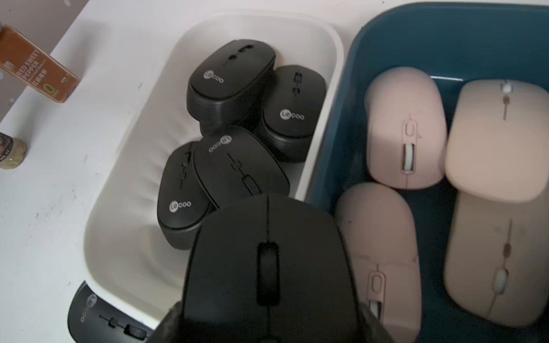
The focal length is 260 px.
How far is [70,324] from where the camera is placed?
0.210 meters

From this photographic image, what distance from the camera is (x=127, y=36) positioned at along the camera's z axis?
1.205 ft

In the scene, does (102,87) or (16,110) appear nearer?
(102,87)

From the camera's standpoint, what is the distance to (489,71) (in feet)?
0.708

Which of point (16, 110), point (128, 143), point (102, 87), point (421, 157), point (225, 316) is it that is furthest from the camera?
point (16, 110)

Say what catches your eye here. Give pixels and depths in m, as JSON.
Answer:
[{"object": "white bin", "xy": [128, 196], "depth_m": 0.226}, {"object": "blue bin", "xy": [462, 21], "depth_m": 0.195}, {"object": "black mouse", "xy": [269, 280], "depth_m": 0.080}]

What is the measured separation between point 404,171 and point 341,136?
5.5 cm

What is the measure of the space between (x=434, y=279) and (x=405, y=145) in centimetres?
9.4

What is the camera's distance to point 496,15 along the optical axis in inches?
7.28

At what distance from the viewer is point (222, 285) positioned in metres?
0.079

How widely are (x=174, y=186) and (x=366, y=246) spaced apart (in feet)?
0.546

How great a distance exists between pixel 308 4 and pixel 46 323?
1.397 feet

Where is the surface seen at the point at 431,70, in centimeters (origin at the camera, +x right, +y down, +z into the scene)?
(14.0, -8.4, 23.1)

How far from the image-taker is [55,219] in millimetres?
287

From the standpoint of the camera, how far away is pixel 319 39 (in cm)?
21.9

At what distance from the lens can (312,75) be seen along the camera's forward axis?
243 mm

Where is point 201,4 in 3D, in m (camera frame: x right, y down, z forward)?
(-0.103, -0.219, 0.356)

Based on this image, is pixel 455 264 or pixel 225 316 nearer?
pixel 225 316
